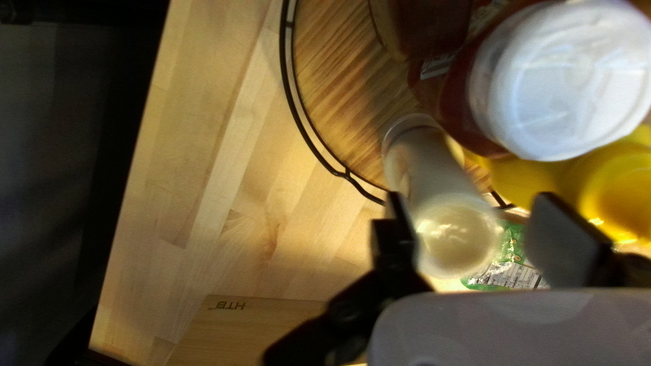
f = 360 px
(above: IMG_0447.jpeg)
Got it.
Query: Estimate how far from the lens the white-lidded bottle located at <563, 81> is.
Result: Close to 4.4 inches.
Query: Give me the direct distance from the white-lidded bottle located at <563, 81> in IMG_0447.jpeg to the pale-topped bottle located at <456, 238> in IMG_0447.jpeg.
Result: Around 2.9 inches.
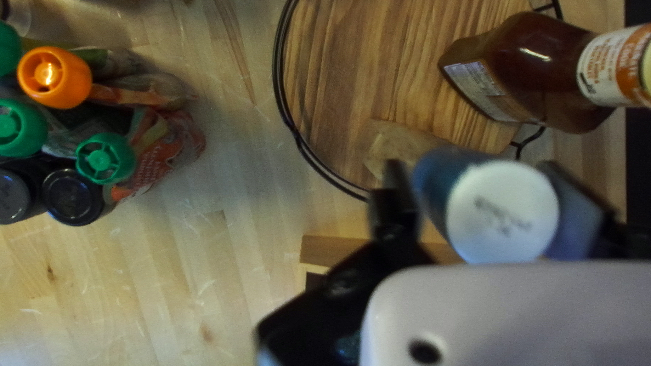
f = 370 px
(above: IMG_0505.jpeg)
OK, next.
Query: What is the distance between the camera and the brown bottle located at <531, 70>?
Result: Looks like 8.2 inches.
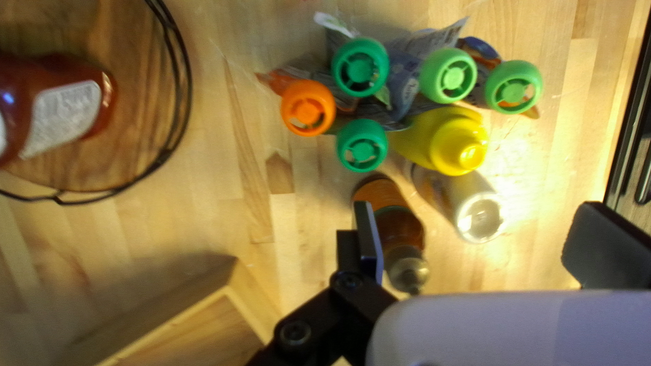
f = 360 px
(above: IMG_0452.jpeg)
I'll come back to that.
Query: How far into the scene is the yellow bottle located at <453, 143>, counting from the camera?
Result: About 9.2 inches from the camera.
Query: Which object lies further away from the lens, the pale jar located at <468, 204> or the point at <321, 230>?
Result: It's the point at <321, 230>.
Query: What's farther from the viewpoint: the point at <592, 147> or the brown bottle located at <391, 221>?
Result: The point at <592, 147> is deeper.
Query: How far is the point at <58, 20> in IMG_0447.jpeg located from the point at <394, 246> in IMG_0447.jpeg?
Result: Roughly 17.5 inches in a straight line.
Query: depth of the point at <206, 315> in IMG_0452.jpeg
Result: Close to 17.3 inches.
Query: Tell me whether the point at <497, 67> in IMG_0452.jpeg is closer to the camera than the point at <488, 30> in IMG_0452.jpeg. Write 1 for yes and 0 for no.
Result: 1
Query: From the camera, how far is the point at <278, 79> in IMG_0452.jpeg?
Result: Estimated at 9.3 inches.
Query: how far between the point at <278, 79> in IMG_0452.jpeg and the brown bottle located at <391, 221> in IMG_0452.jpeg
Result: approx 5.6 inches
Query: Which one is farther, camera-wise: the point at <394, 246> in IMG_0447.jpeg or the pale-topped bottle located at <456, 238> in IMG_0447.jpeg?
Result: the pale-topped bottle located at <456, 238> in IMG_0447.jpeg
